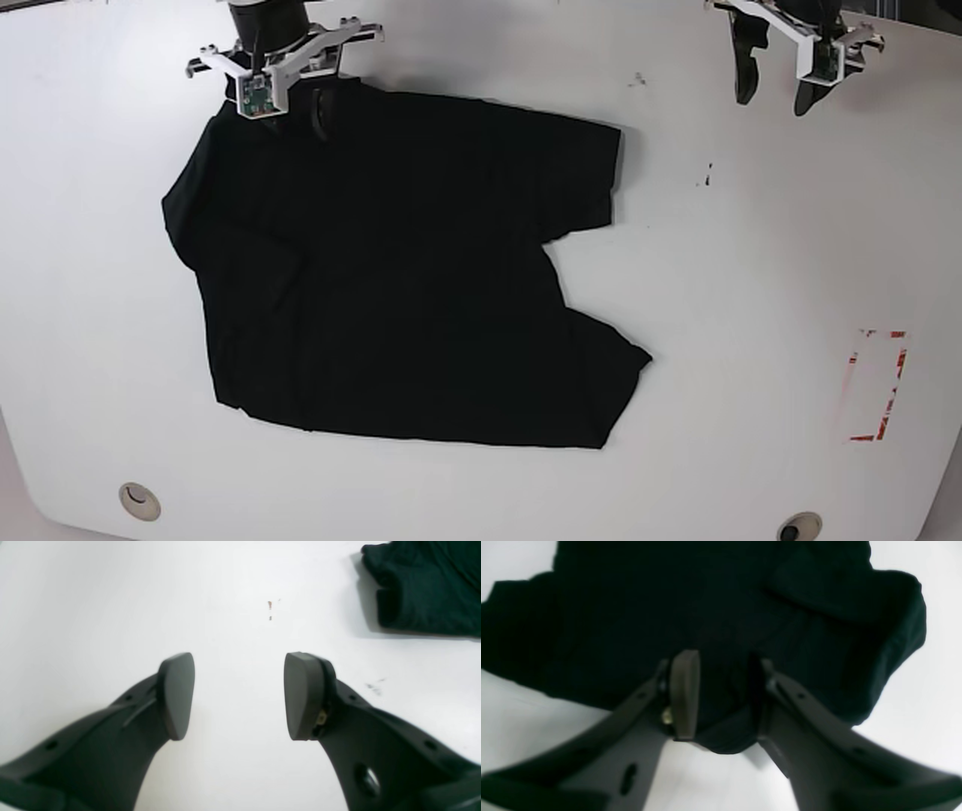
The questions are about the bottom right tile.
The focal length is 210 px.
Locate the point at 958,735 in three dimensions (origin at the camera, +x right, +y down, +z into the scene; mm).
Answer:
(292, 74, 249)

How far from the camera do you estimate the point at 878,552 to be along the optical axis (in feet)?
0.954

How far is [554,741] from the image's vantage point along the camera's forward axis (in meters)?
0.176

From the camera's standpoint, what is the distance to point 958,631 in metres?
0.270

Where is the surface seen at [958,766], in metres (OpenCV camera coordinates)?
(0.285, 0.108, 0.241)

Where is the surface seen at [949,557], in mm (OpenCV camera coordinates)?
(340, -178, 299)

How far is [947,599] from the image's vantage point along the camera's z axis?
0.279 metres

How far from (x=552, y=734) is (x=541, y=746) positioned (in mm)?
13

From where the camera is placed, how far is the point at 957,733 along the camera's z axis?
0.249 meters

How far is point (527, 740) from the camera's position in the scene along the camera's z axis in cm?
17.5

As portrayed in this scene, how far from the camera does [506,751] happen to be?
0.565 feet

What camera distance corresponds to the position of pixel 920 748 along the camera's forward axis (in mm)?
243

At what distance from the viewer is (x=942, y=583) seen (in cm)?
28.4
